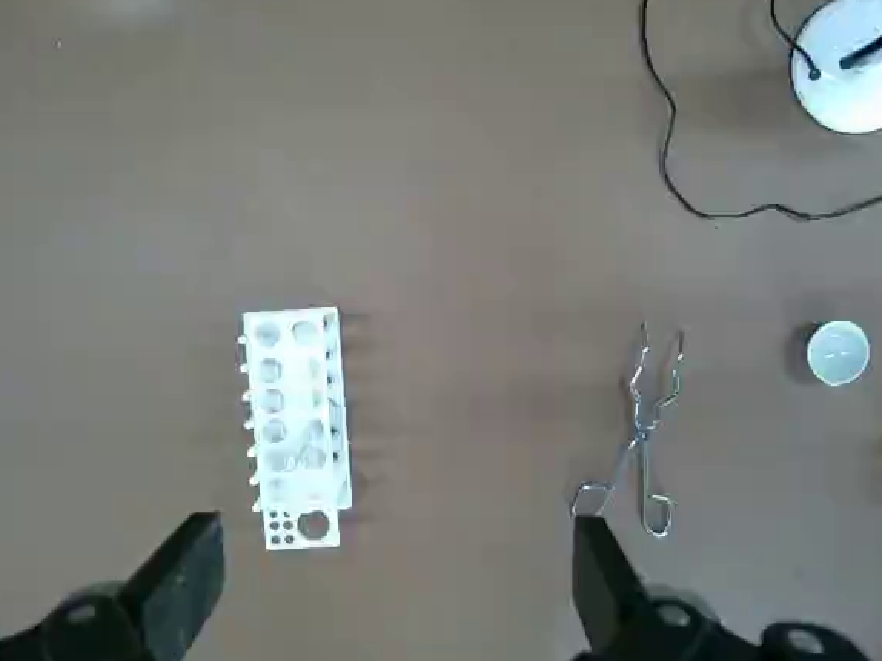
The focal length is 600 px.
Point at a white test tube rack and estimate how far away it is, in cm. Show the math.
Pixel: (294, 426)
Edges: (287, 309), (305, 548)
Size in pixels = √((305 − 287)² + (548 − 309)²) = 240 px
True size ≈ 22.7 cm
Depth = focal length × true size ÷ size in pixels = 600 × 22.7 ÷ 240 = 56.8 cm
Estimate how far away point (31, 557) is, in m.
0.66
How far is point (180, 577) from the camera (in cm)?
11.7
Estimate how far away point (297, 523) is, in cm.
56.1
